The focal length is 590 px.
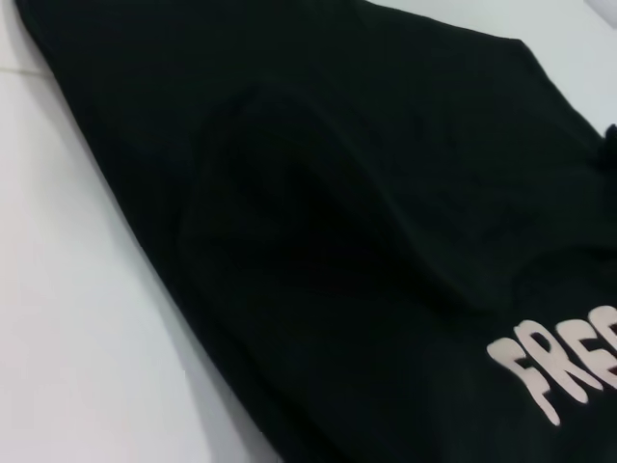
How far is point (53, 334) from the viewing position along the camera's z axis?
8.36 inches

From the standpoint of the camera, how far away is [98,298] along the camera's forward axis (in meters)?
0.229

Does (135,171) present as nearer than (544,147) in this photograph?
Yes

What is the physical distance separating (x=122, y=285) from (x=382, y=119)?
0.243 m

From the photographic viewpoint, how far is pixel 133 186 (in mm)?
274

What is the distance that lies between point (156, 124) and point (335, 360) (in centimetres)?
15.2

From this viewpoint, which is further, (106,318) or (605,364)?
(605,364)

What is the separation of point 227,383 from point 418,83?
313mm

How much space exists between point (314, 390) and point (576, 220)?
28.4 centimetres

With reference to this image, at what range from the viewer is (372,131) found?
0.402 m

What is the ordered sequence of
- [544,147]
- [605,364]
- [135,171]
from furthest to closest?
[544,147] > [605,364] > [135,171]

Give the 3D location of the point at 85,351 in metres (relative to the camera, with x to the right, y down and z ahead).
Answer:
(-0.078, 0.042, 0.213)

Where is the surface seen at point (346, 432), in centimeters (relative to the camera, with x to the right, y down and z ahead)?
(1.8, 7.9, 23.6)

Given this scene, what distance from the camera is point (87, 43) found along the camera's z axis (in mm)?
317

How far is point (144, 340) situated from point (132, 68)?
0.166 meters

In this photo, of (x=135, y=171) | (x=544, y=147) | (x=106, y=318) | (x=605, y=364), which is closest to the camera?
(x=106, y=318)

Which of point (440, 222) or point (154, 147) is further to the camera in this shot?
point (440, 222)

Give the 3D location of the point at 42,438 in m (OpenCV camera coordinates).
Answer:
(-0.082, 0.065, 0.188)

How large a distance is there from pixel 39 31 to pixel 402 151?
23.1cm

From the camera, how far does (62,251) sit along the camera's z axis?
23.4cm

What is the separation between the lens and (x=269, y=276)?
27.7cm

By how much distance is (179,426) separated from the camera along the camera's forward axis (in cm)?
21.2

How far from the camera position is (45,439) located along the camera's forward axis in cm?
18.9
